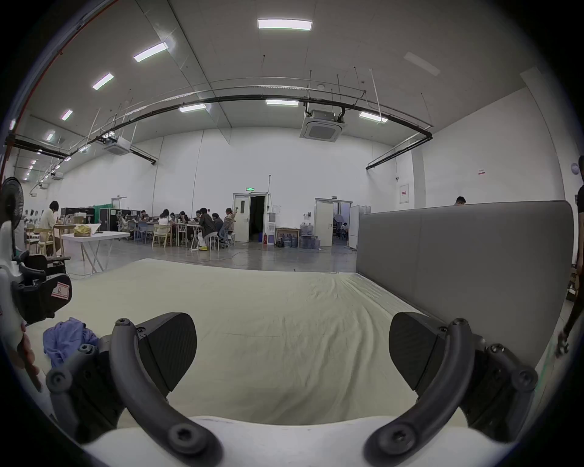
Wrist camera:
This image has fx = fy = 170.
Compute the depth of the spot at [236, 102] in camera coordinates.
Somewhere near 5.094 m.
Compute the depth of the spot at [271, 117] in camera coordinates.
Somewhere near 6.271 m.
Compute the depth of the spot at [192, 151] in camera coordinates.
Somewhere near 6.780 m.
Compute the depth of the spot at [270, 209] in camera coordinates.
Somewhere near 7.319 m.
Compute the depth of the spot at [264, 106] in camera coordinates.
Somewhere near 5.502 m.
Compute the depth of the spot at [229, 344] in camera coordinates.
Somewhere near 0.447 m.
